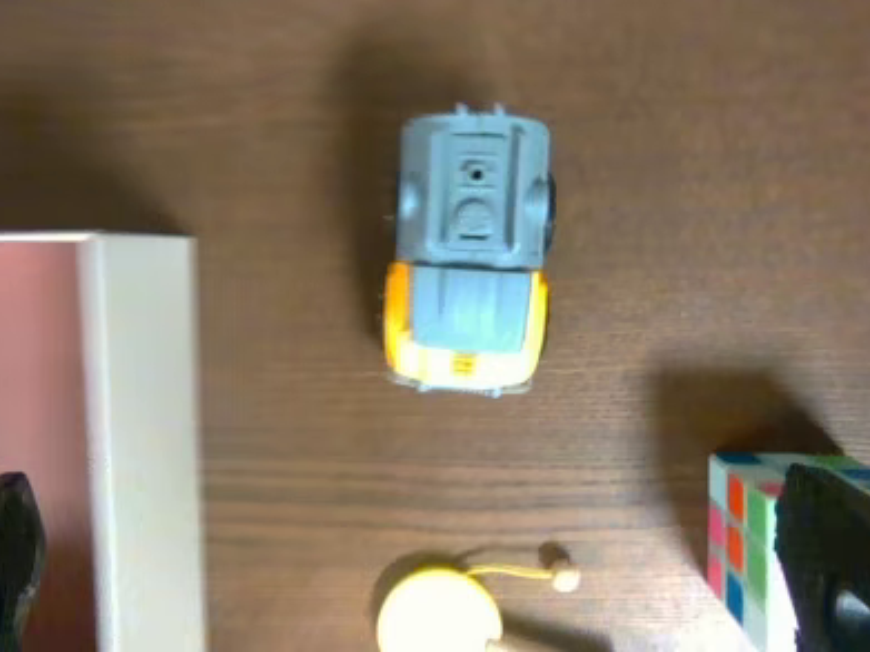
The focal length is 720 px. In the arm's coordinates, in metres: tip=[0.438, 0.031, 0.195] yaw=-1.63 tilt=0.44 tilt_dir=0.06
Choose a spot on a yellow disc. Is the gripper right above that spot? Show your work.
Yellow disc: pixel (437, 617)
Going straight down, the gripper lands at: (416, 354)
Offset right in the picture ≈ 0.008 m
Offset up in the picture ≈ -0.118 m
Picture right, in the arm's axes = (cos(yaw), sin(yaw)) = (cos(-1.63), sin(-1.63)) = (-0.059, -0.998)
Picture up, in the arm's axes = (-sin(yaw), cos(yaw)) = (0.998, -0.059)
Move = offset right × picture right + offset up × picture up = 0.008 × (-0.059, -0.998) + (-0.118) × (0.998, -0.059) = (-0.118, -0.001) m
Target = tip + move = (0.438, 0.031) + (-0.118, -0.001) = (0.320, 0.030) m
Length of the move = √((-0.118)² + (-0.001)²) = 0.118 m
Lined up (within 0.02 m)? 0.118 ≥ 0.02, so no
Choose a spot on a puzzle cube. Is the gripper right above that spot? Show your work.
Puzzle cube: pixel (744, 475)
Going straight down, the gripper lands at: (416, 354)
Offset right in the picture ≈ 0.120 m
Offset up in the picture ≈ -0.046 m
Picture right, in the arm's axes = (cos(yaw), sin(yaw)) = (cos(-1.63), sin(-1.63)) = (-0.059, -0.998)
Picture up, in the arm's axes = (-sin(yaw), cos(yaw)) = (0.998, -0.059)
Move = offset right × picture right + offset up × picture up = 0.120 × (-0.059, -0.998) + (-0.046) × (0.998, -0.059) = (-0.053, -0.117) m
Target = tip + move = (0.438, 0.031) + (-0.053, -0.117) = (0.385, -0.086) m
Length of the move = √((-0.053)² + (-0.117)²) = 0.128 m
Lined up (within 0.02 m)? 0.128 ≥ 0.02, so no
